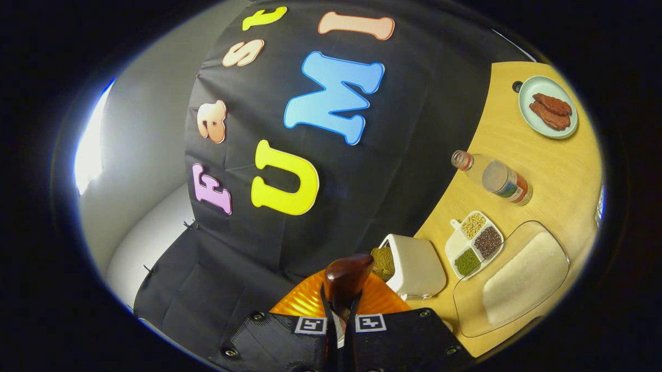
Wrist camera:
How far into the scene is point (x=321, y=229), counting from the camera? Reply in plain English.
Looks like 76.0 centimeters.
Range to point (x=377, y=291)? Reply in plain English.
Somewhere near 9.2 centimeters.
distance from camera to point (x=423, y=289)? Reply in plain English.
31.3 centimeters or so.
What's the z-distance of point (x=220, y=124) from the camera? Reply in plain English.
Its depth is about 68.6 centimeters.
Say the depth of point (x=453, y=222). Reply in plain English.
It's roughly 42.4 centimeters from the lens.
